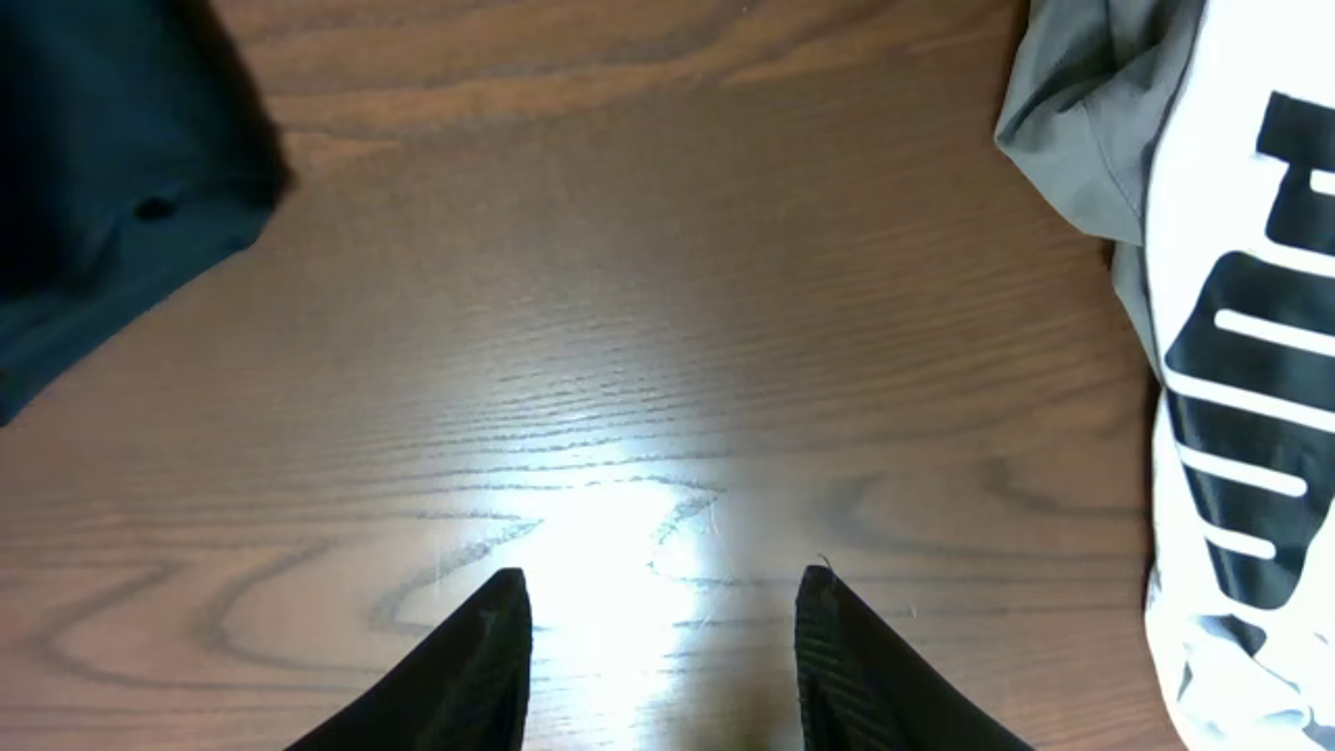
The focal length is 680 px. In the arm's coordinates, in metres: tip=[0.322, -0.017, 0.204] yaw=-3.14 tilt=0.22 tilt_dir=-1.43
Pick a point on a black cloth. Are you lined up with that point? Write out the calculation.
Black cloth: at (140, 165)
Going straight down, the gripper lands at: (679, 349)
Error right in the image ≈ -0.229 m
Error up in the image ≈ 0.079 m
Image right, in the arm's axes = (cos(yaw), sin(yaw)) = (cos(-3.14), sin(-3.14)) = (-1.000, -0.002)
Image up, in the arm's axes = (-sin(yaw), cos(yaw)) = (0.002, -1.000)
Move = error right × image right + error up × image up = -0.229 × (-1.000, -0.002) + 0.079 × (0.002, -1.000) = (0.229, -0.079) m
Goal = tip + move = (0.322, -0.017) + (0.229, -0.079) = (0.551, -0.096) m
Distance to move = √(0.229² + (-0.079)²) = 0.242 m
Lined up (within 0.02 m)? 0.242 ≥ 0.02, so no
